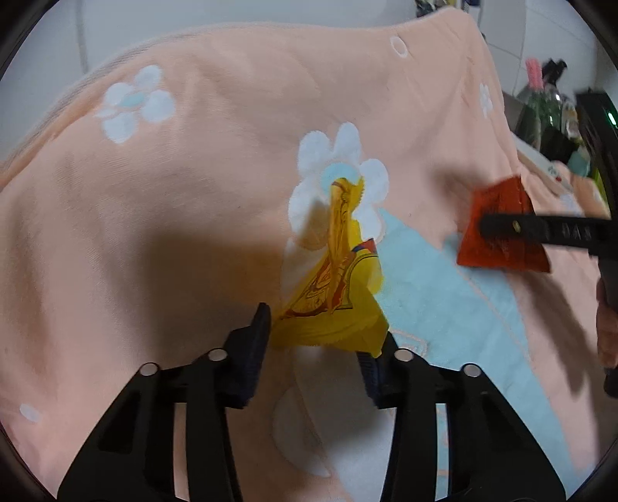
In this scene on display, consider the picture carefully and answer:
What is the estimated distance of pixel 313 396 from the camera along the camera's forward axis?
10.6cm

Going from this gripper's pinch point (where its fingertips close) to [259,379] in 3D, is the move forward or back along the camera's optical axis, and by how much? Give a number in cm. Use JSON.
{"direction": "back", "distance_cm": 2.1}

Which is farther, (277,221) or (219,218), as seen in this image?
(277,221)

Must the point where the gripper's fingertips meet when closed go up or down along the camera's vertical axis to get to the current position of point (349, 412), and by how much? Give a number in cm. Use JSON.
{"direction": "down", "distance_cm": 4.9}

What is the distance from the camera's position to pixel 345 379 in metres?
0.112

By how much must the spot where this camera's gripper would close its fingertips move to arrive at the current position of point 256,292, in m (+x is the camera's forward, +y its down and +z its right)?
(0.001, -0.010, -0.031)

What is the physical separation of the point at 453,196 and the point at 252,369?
0.223 meters

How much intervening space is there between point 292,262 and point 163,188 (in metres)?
0.090

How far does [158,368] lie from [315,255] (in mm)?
114

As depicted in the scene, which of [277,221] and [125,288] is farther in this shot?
[277,221]

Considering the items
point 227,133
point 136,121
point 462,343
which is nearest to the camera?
point 136,121

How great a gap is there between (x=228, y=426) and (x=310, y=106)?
183 mm

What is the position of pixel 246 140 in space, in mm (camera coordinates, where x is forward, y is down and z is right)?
(103, -52, -31)

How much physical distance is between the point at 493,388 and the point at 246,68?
0.548 feet

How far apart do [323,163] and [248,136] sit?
64mm

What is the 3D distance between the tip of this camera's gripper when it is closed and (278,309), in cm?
1.8

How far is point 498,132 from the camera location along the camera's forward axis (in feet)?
0.708

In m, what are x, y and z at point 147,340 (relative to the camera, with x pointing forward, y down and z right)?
(0.091, 0.045, -0.081)

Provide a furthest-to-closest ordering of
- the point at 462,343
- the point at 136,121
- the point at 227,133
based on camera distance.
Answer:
the point at 462,343, the point at 227,133, the point at 136,121

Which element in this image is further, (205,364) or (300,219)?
(300,219)

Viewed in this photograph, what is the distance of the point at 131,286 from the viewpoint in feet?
0.270

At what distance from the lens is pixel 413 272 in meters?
0.153

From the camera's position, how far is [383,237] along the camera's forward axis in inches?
6.74

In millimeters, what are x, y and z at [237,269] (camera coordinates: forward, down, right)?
(124, 11, -39)

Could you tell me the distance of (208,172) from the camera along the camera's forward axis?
0.094m

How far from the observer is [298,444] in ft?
0.293

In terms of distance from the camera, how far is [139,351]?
90mm
